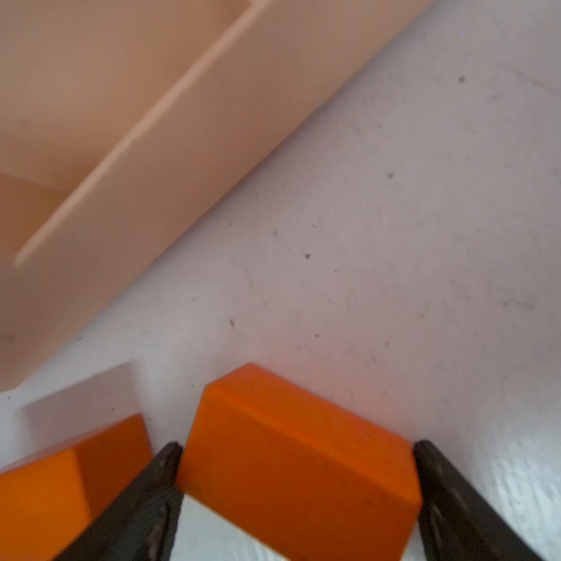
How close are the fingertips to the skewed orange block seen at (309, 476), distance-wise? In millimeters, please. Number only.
17
